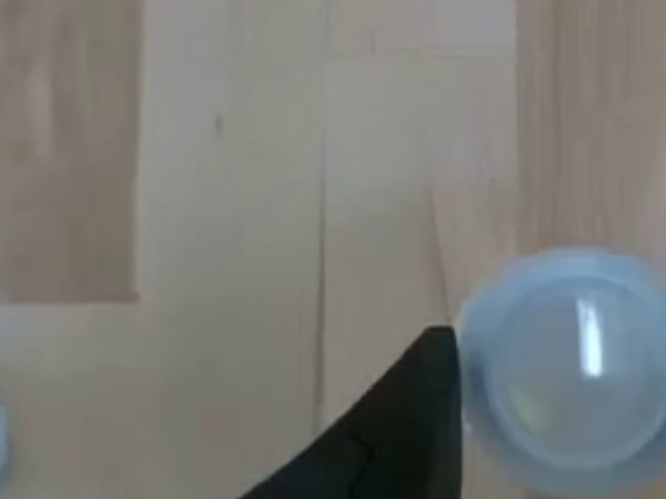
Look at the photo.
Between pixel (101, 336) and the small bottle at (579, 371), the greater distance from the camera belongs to pixel (101, 336).
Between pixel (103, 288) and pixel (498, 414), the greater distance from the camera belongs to pixel (103, 288).
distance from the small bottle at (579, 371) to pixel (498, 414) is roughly 0.012 metres
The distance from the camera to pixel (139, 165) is 0.187 metres.
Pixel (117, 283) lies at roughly 0.186 metres from the camera.
